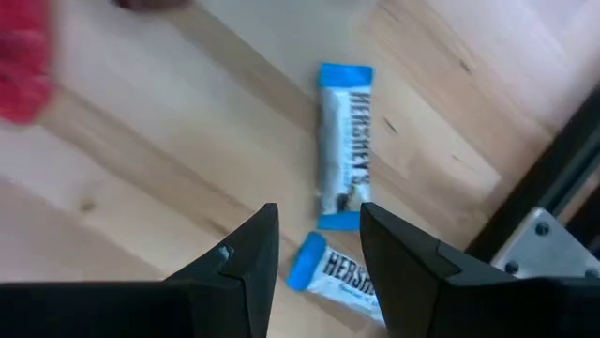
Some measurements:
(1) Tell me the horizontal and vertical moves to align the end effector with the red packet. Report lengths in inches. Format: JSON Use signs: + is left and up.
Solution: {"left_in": 5.6, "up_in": 1.6}
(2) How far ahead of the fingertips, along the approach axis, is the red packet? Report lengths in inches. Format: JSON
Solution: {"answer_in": 2.2}
